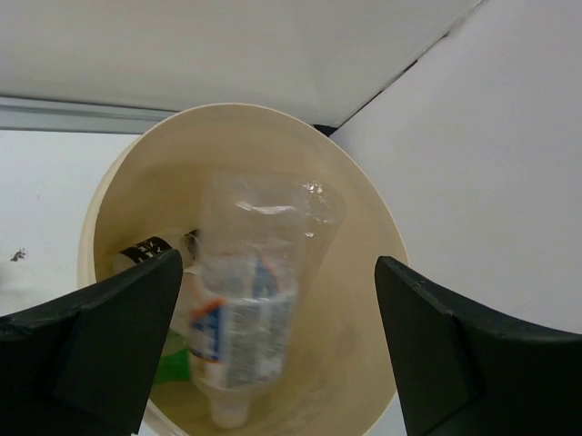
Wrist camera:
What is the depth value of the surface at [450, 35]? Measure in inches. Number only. 21.3
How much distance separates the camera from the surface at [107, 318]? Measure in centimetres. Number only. 9.2
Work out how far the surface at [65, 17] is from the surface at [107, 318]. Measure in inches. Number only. 14.4
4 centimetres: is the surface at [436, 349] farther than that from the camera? yes
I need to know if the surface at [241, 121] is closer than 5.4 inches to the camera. no
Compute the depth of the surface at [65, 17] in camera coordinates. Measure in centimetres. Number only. 33.4
